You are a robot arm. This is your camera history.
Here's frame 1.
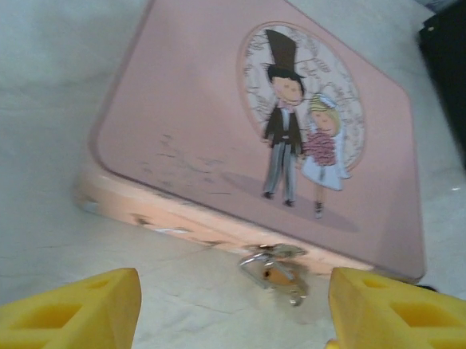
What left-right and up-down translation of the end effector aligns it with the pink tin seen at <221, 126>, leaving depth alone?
7 mm to the left; 17 mm up
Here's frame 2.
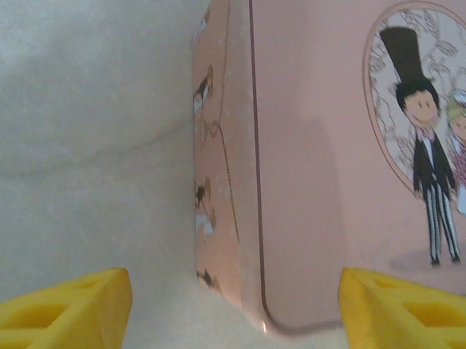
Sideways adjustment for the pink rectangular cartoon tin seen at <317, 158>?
35 mm to the right
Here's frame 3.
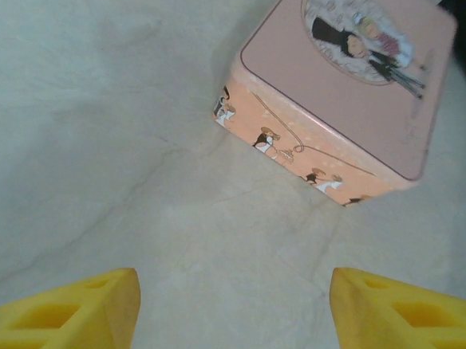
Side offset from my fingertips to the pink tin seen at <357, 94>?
104 mm to the right
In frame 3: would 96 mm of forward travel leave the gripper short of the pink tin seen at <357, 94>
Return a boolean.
True
